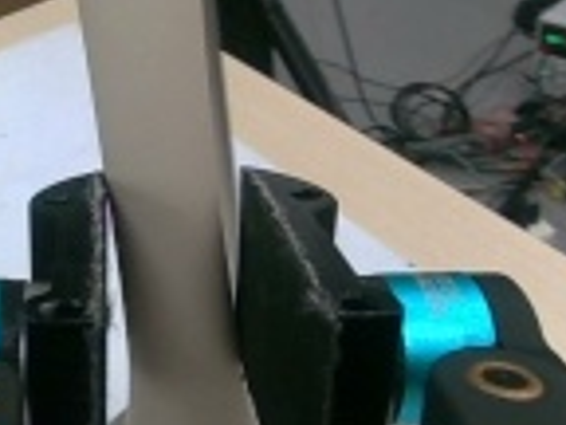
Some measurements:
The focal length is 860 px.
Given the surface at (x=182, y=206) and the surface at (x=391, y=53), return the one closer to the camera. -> surface at (x=182, y=206)
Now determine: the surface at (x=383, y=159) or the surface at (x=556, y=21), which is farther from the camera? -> surface at (x=556, y=21)
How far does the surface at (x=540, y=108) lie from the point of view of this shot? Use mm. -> 1669
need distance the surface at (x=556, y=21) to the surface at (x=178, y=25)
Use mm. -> 1647
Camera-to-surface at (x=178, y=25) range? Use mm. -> 99
